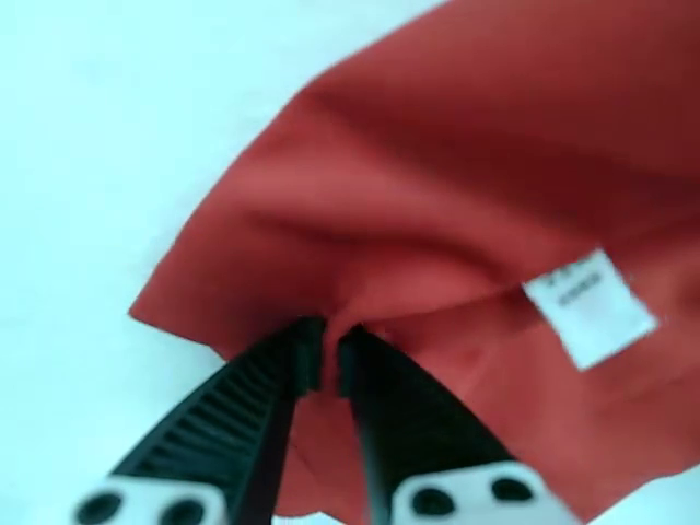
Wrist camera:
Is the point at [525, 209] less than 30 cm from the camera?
Yes
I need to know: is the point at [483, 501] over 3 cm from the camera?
Yes
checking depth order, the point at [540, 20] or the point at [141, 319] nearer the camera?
The point at [540, 20]
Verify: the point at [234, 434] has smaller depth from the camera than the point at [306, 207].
Yes
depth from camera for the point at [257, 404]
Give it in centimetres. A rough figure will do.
10 cm
